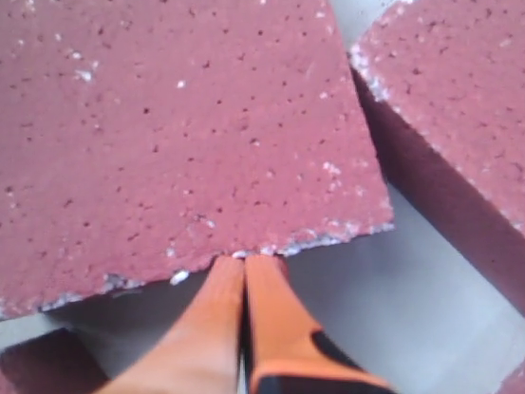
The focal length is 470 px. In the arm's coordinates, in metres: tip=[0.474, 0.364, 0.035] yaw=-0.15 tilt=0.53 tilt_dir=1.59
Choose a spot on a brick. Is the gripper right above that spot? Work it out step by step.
Brick: pixel (36, 375)
Spot straight below the gripper: (248, 286)
Offset right in the picture ≈ -0.057 m
Offset up in the picture ≈ -0.025 m
Picture right, in the arm's axes = (cos(yaw), sin(yaw)) = (cos(-0.15), sin(-0.15)) = (0.989, -0.149)
Picture up, in the arm's axes = (-sin(yaw), cos(yaw)) = (0.149, 0.989)
Move = offset right * picture right + offset up * picture up = -0.057 * (0.989, -0.149) + (-0.025) * (0.149, 0.989) = (-0.060, -0.016) m
New position = tip + move = (0.474, 0.364) + (-0.060, -0.016) = (0.414, 0.348) m
Length of the move = sqrt((-0.060)^2 + (-0.016)^2) = 0.062 m
Lined up (within 0.02 m)? 0.062 >= 0.02, so no
